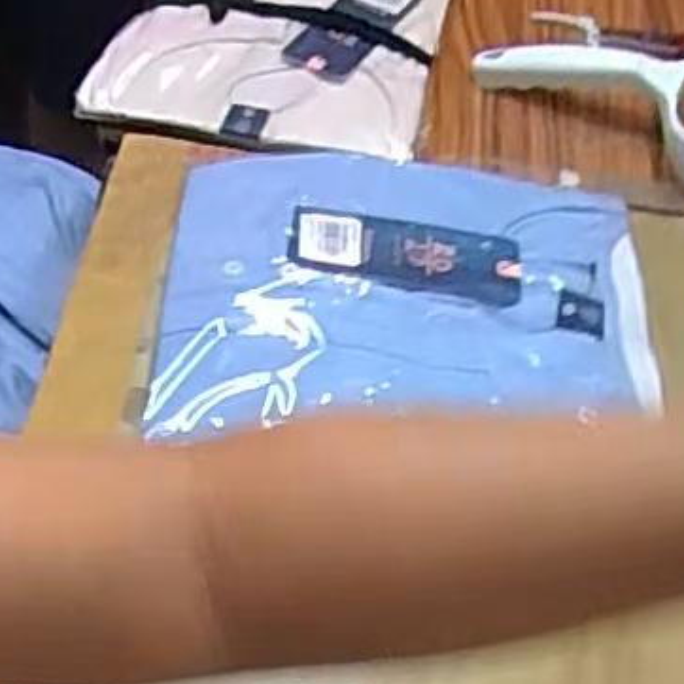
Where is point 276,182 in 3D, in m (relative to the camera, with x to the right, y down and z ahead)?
(-0.039, -0.088, 0.619)

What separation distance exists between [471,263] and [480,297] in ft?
0.069

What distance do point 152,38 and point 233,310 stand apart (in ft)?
0.848

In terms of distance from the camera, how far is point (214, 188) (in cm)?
62.3

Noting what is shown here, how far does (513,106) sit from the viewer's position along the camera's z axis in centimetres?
76.3

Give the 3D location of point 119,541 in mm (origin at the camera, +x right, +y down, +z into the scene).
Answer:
(-55, 50, 260)

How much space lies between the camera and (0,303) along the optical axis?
0.719 metres

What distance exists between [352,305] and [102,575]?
319 mm

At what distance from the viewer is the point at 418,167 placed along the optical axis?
652 mm

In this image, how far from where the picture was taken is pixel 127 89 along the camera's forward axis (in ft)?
2.214

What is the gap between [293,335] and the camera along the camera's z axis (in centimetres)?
54.5

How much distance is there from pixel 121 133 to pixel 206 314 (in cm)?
18.7

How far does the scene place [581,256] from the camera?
24.07 inches

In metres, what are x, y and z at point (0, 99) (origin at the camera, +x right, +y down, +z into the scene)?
(-0.513, -0.364, 1.598)

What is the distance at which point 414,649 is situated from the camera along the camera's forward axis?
28.9cm

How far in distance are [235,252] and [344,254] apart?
5.8 centimetres

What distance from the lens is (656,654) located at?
1.568 feet
